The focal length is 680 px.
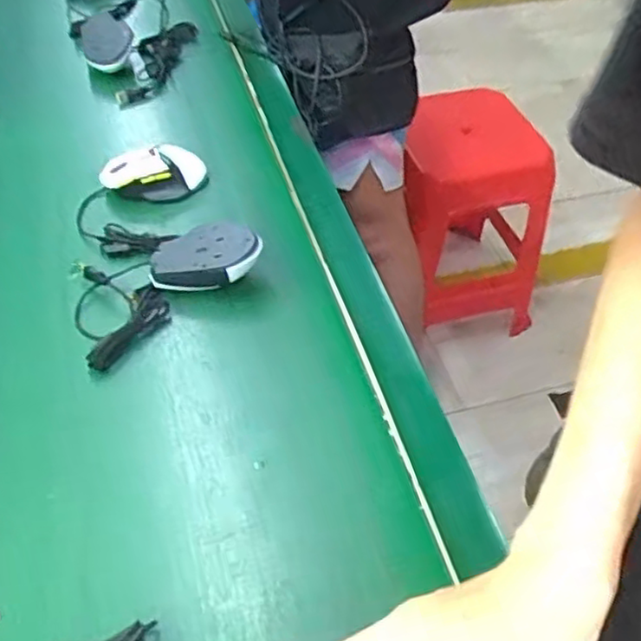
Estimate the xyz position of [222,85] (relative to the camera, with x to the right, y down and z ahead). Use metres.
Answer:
(-0.138, -0.329, 0.953)

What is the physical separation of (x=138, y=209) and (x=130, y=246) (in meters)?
0.064

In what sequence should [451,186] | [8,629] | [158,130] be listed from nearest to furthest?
[8,629]
[158,130]
[451,186]

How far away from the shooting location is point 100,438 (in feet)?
1.963

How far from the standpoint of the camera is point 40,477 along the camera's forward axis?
572 millimetres

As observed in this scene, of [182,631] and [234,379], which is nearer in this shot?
[182,631]

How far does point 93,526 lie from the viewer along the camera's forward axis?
55.3cm

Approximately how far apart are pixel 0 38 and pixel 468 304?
0.985 metres

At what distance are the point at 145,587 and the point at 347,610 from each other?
15.6 centimetres

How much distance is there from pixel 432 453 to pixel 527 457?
851 millimetres

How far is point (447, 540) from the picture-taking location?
559 mm

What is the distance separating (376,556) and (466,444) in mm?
922

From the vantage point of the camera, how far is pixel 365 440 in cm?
62.4

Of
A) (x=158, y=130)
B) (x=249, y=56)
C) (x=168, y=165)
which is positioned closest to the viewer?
(x=168, y=165)

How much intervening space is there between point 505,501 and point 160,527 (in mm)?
942

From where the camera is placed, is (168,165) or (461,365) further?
(461,365)

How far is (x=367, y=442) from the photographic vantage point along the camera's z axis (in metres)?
0.622

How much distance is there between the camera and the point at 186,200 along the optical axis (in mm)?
798

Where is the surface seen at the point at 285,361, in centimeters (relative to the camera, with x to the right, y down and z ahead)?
(-3.5, 4.1, 67.2)

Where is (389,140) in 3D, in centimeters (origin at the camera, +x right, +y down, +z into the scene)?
(10.9, -28.6, 108.1)

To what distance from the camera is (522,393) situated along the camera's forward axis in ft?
4.867

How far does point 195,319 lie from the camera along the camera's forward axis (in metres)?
0.696

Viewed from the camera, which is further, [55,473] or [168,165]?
[168,165]
